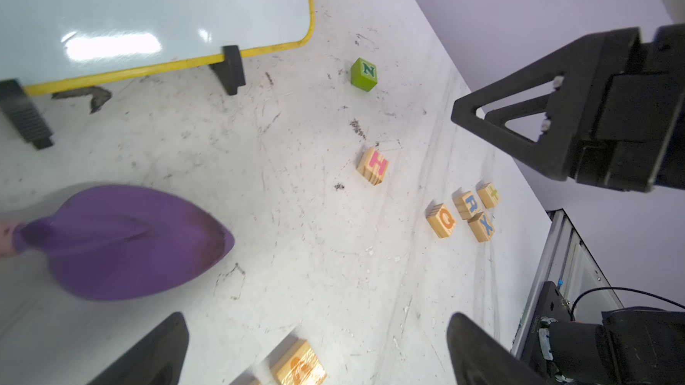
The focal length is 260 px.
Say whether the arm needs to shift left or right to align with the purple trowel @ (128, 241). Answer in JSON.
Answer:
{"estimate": "left"}
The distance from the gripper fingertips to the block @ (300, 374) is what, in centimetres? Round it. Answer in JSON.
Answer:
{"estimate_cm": 12}
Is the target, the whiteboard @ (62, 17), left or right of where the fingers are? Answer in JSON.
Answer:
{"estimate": "left"}
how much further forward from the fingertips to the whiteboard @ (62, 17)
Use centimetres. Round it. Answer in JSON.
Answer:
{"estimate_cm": 11}
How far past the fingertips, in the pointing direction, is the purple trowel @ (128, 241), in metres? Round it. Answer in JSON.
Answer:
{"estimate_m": 0.06}
